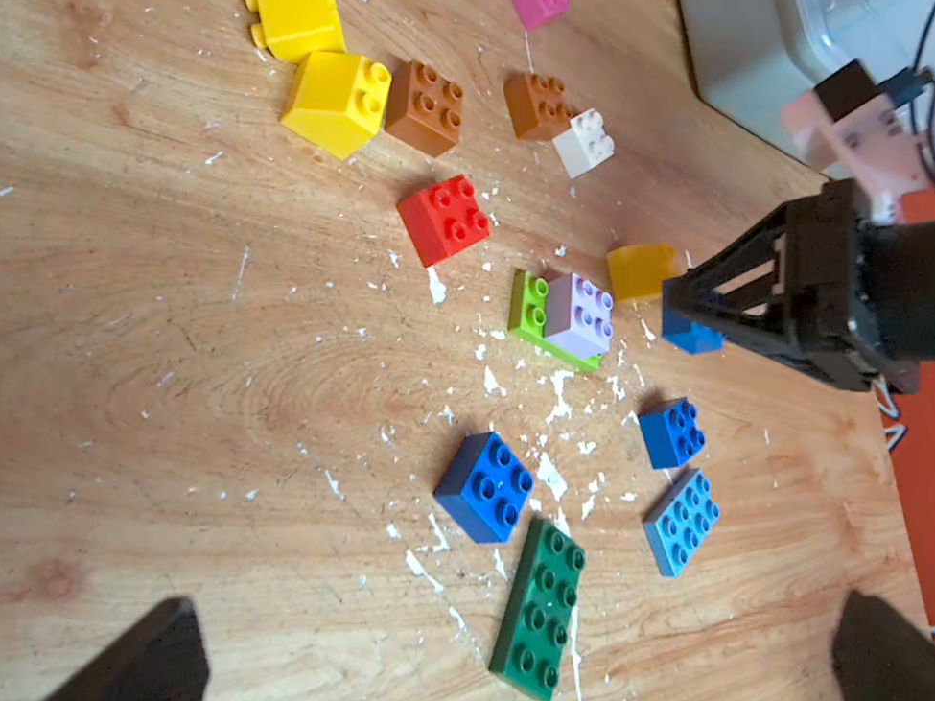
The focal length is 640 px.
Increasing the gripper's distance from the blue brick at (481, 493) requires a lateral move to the right.
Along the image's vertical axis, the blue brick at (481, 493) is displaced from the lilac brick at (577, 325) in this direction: down.
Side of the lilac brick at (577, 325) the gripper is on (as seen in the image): left
